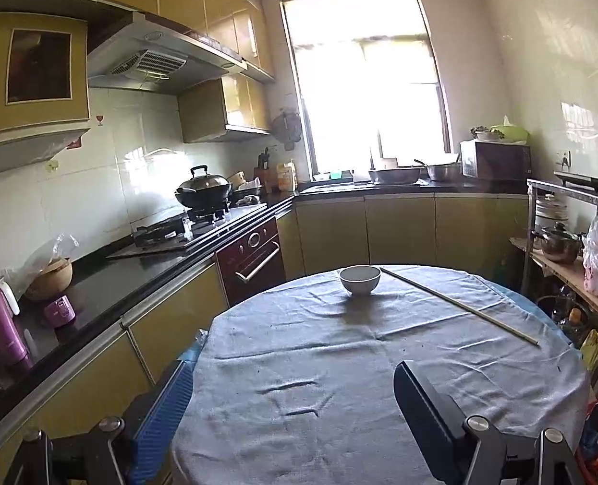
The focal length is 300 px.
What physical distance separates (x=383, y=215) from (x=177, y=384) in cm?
171.1

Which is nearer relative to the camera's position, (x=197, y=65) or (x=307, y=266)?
(x=197, y=65)

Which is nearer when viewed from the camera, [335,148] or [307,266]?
[307,266]

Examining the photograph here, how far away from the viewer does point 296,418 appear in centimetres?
39.7

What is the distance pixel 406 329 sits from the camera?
589 mm

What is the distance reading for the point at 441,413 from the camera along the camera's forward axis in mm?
71

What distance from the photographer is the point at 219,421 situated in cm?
40.2

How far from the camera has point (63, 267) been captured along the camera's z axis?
2.226ft

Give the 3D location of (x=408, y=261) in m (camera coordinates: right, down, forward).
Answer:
(0.670, 0.101, 1.712)

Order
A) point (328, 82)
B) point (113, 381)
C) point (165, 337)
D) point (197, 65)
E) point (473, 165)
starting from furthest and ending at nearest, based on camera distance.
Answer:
point (328, 82), point (473, 165), point (197, 65), point (165, 337), point (113, 381)

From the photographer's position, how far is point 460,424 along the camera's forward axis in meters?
0.065

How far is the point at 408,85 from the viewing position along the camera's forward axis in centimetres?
198.3

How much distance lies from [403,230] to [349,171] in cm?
77.1

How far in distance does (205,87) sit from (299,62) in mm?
985

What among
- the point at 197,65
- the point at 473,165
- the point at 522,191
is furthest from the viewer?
the point at 473,165

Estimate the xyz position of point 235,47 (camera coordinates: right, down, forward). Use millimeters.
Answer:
(-361, -1192, 1468)

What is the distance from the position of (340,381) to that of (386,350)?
0.396ft

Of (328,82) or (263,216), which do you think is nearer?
(263,216)

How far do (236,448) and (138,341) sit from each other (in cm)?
36.8

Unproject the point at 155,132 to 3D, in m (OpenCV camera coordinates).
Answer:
(-0.778, -0.638, 1.419)

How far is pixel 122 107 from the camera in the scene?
1.168 metres

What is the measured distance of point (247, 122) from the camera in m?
1.851

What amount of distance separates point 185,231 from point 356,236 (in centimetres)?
105.8
